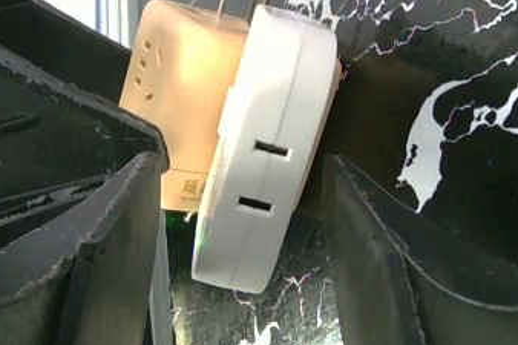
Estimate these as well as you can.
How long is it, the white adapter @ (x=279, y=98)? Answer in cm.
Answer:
7.0 centimetres
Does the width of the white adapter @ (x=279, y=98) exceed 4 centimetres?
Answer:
Nope
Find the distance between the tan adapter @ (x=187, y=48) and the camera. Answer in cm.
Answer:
17.1 centimetres
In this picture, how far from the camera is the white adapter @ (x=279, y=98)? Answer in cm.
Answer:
13.7 centimetres
